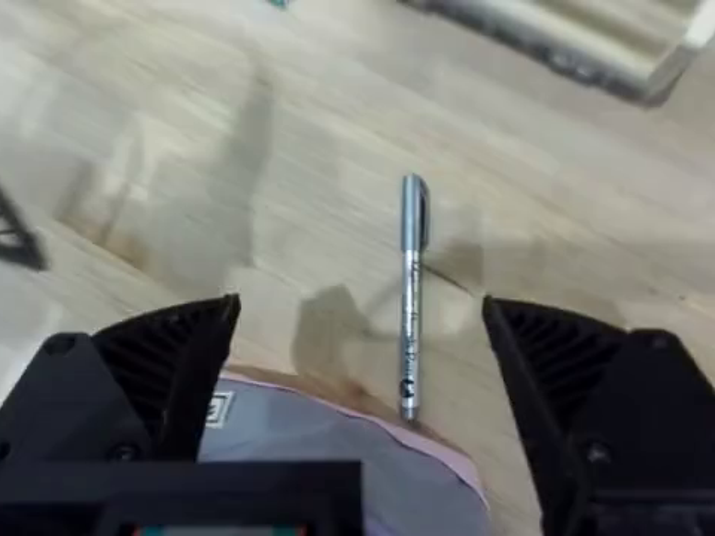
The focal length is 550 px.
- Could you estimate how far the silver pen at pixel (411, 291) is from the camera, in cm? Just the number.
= 31.9
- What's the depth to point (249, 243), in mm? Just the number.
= 344
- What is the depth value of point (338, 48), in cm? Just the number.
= 34.2
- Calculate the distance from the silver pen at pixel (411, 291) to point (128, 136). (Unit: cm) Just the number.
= 21.6
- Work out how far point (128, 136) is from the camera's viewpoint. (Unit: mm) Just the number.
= 364
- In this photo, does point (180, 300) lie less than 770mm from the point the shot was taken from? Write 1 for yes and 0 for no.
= 1
